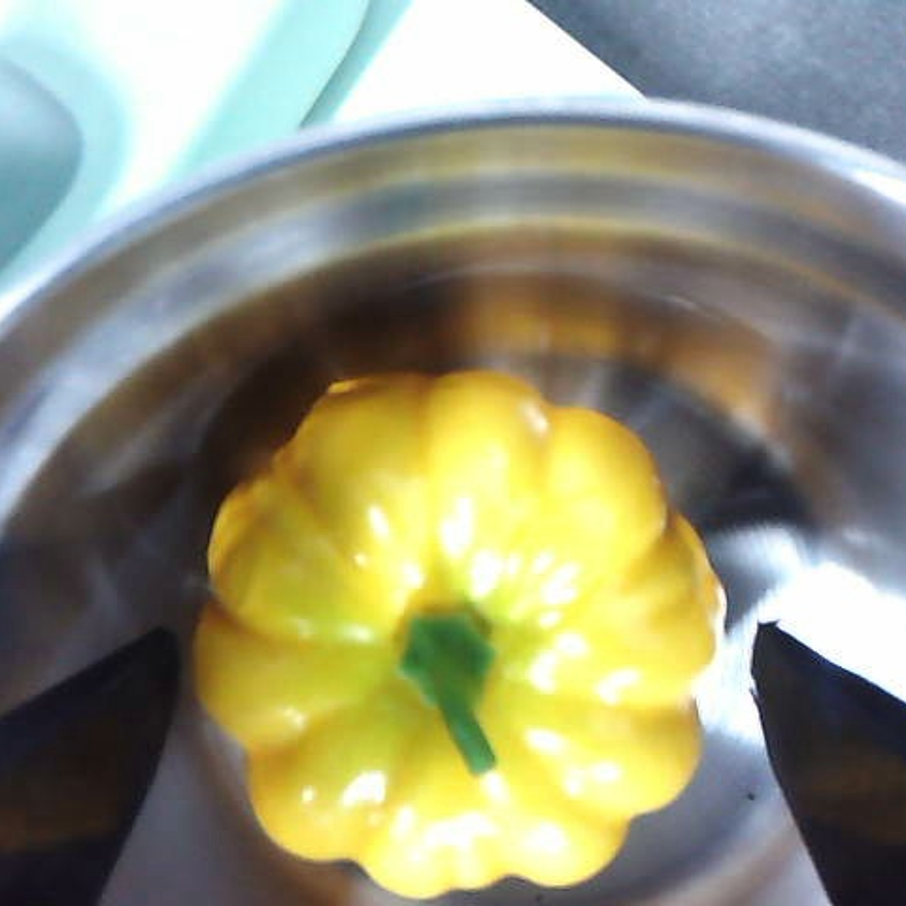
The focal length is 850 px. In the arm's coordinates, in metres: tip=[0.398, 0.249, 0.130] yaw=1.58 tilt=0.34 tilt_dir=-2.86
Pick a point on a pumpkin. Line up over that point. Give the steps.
Pumpkin: at (457, 755)
Going straight down, the gripper lands at: (471, 654)
Gap right in the image ≈ -0.001 m
Gap up in the image ≈ -0.011 m
Image right, in the arm's axes = (cos(yaw), sin(yaw)) = (cos(1.58), sin(1.58)) = (-0.009, 1.000)
Image up, in the arm's axes = (-sin(yaw), cos(yaw)) = (-1.000, -0.009)
Move = gap right × image right + gap up × image up = -0.001 × (-0.009, 1.000) + (-0.011) × (-1.000, -0.009) = (0.011, -0.001) m
New position = tip + move = (0.398, 0.249) + (0.011, -0.001) = (0.409, 0.248) m
Length of the move = √(0.011² + (-0.001)²) = 0.011 m
Already lined up (within 0.02 m)? 0.011 < 0.02, so yes
